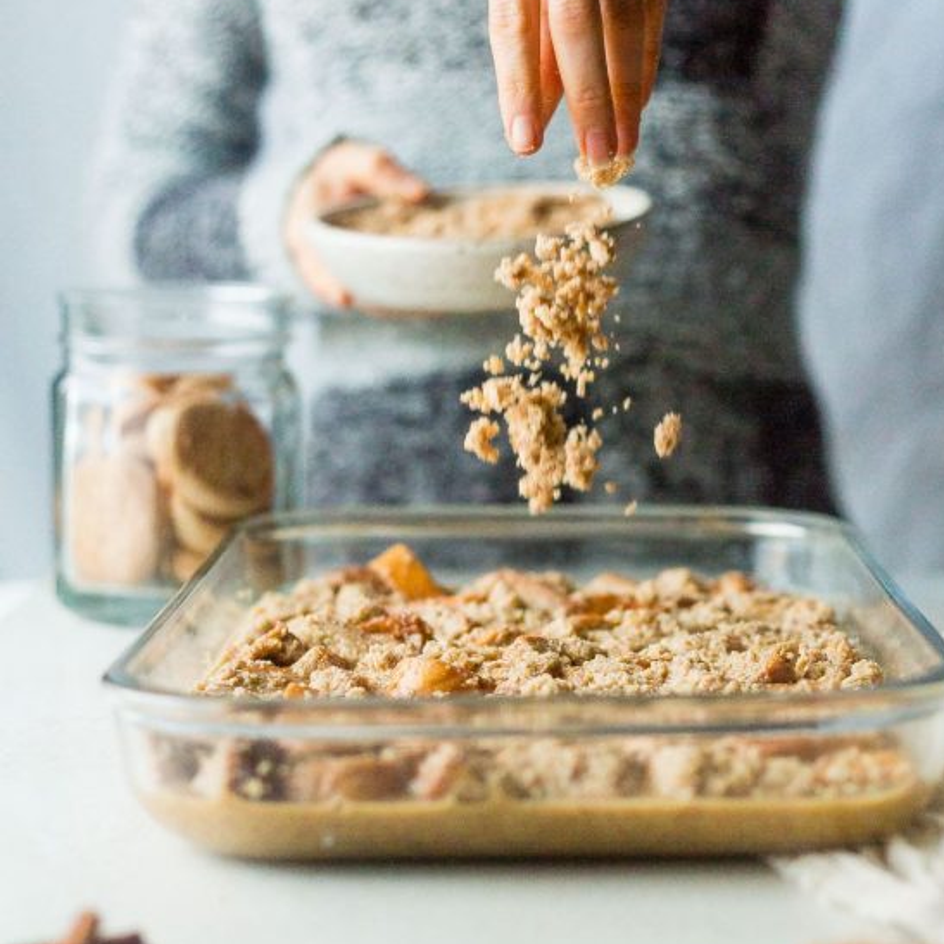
**How wide is the glass jar located at x=166, y=435 from the gripper's point of view? In millimetres, please.**
112 millimeters

**How far is the glass jar located at x=166, y=435 from where the picture was taken? In millimetres, please.**
1200 millimeters

